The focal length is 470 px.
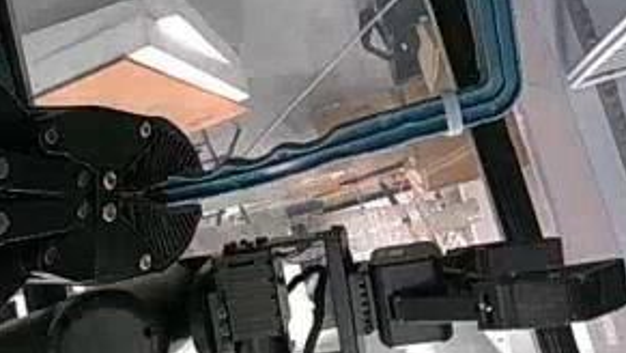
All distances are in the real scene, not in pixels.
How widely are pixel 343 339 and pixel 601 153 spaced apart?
364mm

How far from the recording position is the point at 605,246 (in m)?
0.468

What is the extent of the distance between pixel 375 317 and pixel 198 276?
0.129 metres

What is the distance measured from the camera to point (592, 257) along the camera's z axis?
18.49 inches

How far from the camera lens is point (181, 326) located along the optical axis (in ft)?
1.065

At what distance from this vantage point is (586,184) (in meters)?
0.481

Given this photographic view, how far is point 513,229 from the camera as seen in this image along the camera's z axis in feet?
1.586

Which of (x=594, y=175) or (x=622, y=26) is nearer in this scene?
(x=622, y=26)

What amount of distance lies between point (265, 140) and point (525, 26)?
348 millimetres

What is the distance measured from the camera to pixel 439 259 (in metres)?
0.292

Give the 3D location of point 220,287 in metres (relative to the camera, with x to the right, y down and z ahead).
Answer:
(-0.063, 0.077, 0.324)

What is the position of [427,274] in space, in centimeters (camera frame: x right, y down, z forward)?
(7.2, 6.2, 28.7)

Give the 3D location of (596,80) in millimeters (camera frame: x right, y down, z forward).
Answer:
(299, -101, 471)

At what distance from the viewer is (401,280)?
0.289 m

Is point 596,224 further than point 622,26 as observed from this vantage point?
Yes

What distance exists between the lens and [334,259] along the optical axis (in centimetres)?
31.3

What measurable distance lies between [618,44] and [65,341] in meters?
0.459

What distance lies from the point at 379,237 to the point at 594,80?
0.304 meters

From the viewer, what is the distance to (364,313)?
0.307 metres

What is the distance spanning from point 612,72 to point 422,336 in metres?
0.370
